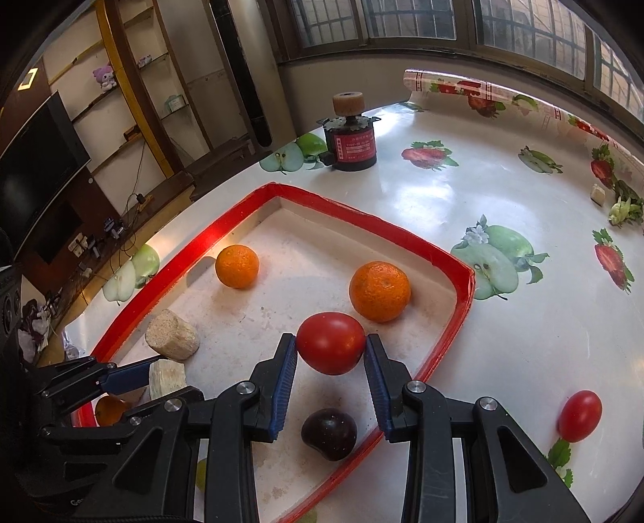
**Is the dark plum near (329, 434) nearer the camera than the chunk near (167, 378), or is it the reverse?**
dark plum

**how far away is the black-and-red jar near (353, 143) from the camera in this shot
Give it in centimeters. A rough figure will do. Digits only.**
24

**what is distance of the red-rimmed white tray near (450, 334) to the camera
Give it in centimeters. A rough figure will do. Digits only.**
12

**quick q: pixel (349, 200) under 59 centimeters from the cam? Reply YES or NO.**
YES.

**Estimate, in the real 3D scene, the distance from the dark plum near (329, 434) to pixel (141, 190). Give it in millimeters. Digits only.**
2135

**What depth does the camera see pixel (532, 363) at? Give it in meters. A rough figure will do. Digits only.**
0.11

